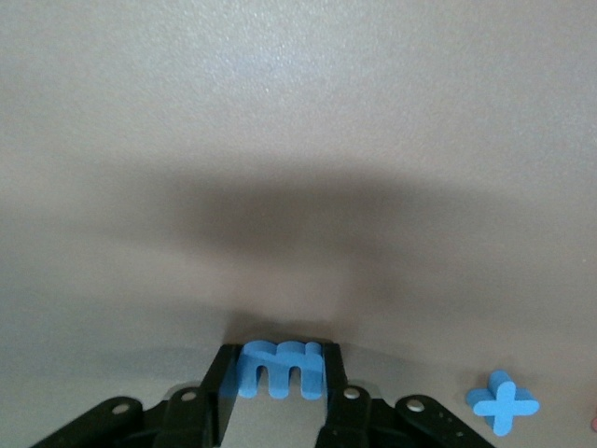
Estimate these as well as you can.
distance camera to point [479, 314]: 15.4 cm
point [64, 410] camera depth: 16.0 cm
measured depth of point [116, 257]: 14.1 cm
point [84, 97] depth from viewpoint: 12.4 cm
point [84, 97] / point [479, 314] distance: 17.5 cm
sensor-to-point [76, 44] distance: 11.9 cm
